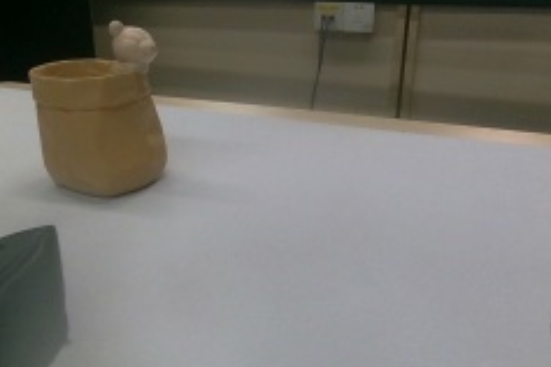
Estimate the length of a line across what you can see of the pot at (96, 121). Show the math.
Real size ~ 7.3 cm
Edges: (39, 116), (154, 105)
Apparent size = sqrt((154 - 39)**2 + (116 - 105)**2) = 116 px
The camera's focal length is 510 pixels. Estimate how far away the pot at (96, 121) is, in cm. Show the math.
Distance from the camera = focal length * real size / apparent size = 510 * 7.3 / 116 = 32.1 cm
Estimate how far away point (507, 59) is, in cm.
136.2
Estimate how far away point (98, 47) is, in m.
1.77
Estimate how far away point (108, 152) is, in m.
0.32
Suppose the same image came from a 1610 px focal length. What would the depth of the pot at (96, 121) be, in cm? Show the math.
Distance from the camera = focal length * real size / apparent size = 1610 * 7.3 / 116 = 101.3 cm
